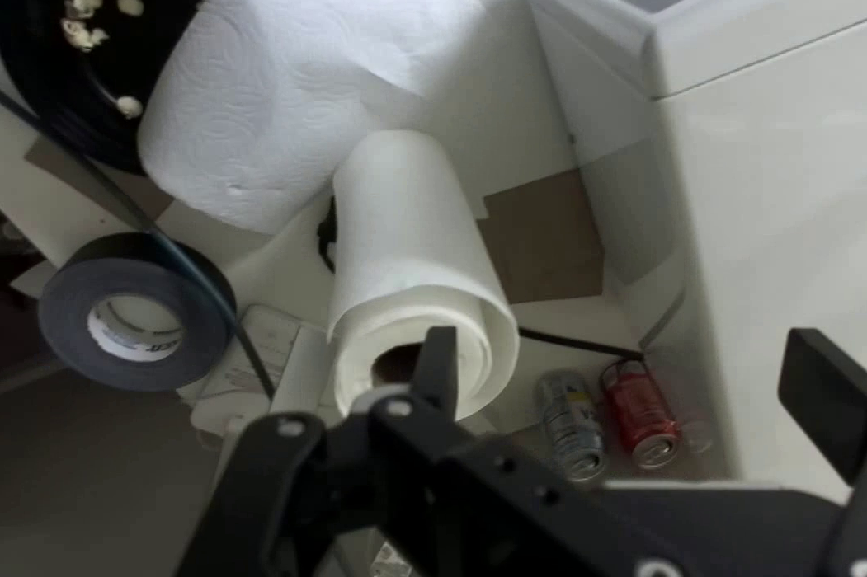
How wide is the tape roll @ (134, 326) from the gripper's point of view? (Unit: centimeters) Tell me briefly. Looks like 14.8 centimetres.
What's the as-the-crow-flies distance from the tape roll @ (134, 326) to the paper towel roll @ (417, 283)? (Unit: centimeters) Tell me briefly. I get 43.5 centimetres.
